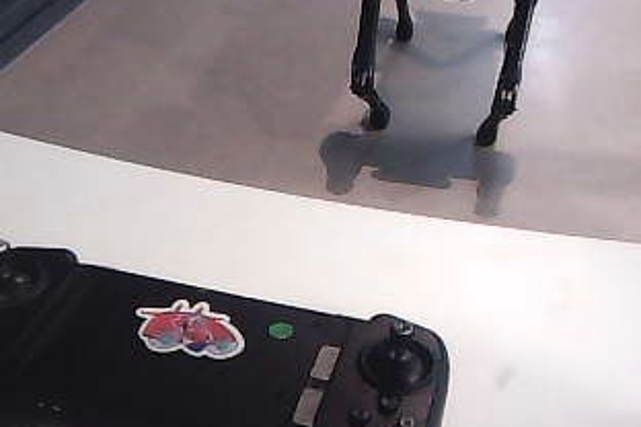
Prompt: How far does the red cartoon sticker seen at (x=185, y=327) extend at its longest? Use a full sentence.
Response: From one end to the other, the red cartoon sticker seen at (x=185, y=327) is roughly 4.1 centimeters.

